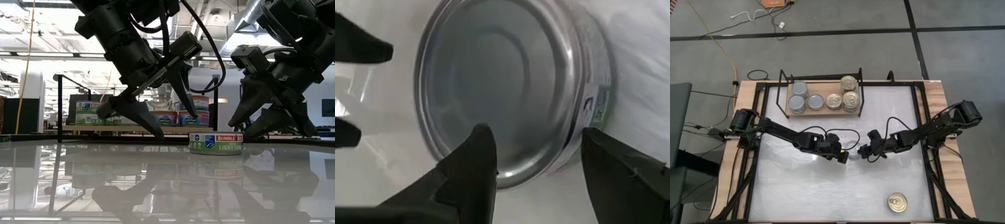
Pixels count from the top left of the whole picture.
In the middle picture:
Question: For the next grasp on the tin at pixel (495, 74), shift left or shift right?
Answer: left

